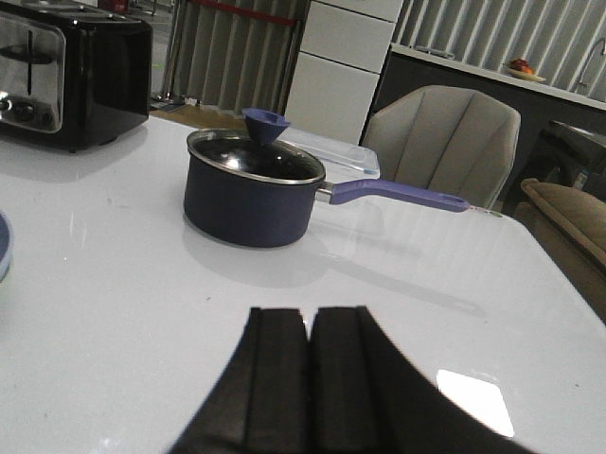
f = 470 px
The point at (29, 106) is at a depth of 62cm.
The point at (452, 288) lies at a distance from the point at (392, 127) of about 110cm.
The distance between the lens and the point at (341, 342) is 10cm.
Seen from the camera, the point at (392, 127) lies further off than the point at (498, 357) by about 112cm.
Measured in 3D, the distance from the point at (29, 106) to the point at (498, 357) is 64cm.
